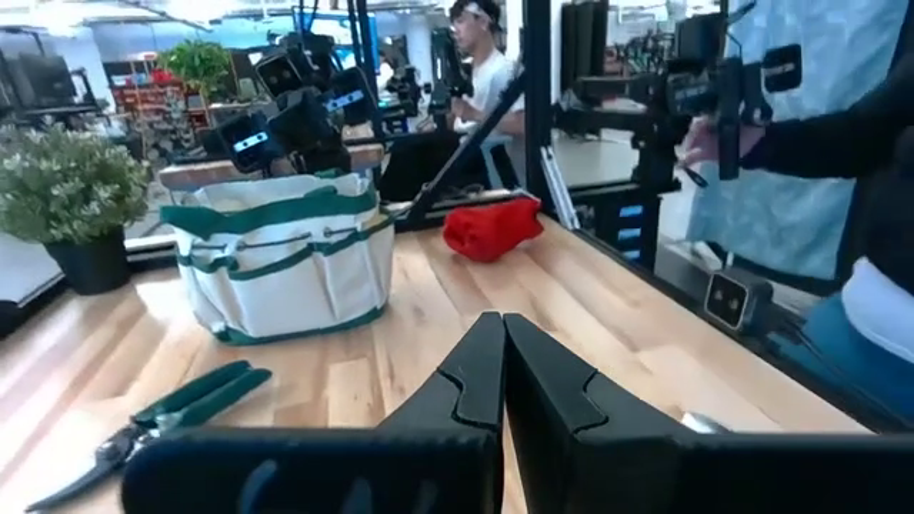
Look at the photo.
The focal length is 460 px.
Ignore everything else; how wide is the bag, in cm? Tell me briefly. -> I'd estimate 20.6 centimeters.
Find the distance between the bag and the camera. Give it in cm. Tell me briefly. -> The bag sits about 42.6 centimeters away.
